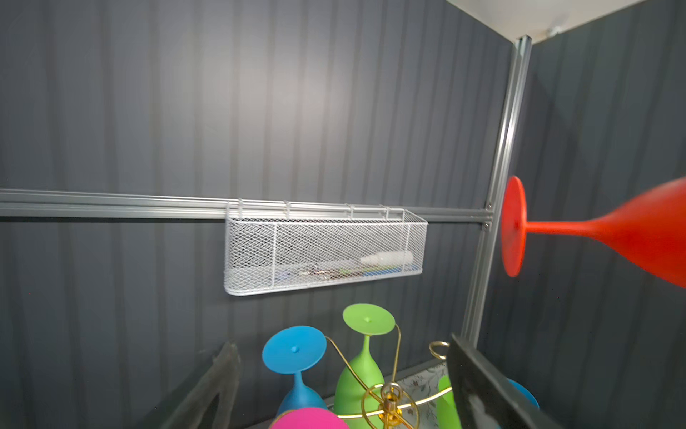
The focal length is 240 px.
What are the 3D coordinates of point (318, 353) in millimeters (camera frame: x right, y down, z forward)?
(-29, 153, 283)

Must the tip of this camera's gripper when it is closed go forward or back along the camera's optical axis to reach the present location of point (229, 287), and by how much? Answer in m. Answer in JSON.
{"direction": "forward", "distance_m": 0.262}

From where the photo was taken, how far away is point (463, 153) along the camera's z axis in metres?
0.697

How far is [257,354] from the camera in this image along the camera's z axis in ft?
1.737

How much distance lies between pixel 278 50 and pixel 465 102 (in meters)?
0.508

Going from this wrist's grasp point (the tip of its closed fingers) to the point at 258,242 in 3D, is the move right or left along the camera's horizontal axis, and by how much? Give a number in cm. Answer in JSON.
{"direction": "left", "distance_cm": 12.5}

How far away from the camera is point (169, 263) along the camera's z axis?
0.422 meters

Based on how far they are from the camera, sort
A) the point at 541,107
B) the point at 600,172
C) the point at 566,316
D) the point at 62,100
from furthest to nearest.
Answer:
the point at 541,107, the point at 566,316, the point at 600,172, the point at 62,100

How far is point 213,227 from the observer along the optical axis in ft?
1.452

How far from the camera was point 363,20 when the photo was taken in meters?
0.493

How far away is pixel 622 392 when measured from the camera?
533 millimetres

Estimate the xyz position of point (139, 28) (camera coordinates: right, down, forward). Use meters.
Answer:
(-0.298, -0.256, 0.352)

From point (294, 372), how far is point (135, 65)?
458 millimetres

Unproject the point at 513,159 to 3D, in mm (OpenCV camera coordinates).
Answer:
(523, -159, 735)

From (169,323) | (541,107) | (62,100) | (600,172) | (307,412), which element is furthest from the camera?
(541,107)

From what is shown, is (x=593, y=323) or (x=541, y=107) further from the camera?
(x=541, y=107)

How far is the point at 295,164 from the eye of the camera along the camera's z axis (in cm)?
48.7

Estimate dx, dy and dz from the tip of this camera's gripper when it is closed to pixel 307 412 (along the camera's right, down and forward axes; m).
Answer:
(-0.029, 0.103, 0.106)

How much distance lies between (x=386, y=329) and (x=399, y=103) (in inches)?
18.24

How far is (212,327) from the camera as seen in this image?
1.558 feet

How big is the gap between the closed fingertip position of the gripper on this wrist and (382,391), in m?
0.205

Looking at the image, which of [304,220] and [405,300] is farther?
[405,300]

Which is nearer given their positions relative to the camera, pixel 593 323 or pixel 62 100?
pixel 62 100

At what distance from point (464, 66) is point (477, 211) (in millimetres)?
386

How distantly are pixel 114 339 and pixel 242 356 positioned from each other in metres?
0.220

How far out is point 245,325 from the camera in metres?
0.504

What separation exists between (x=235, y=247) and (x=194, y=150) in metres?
0.186
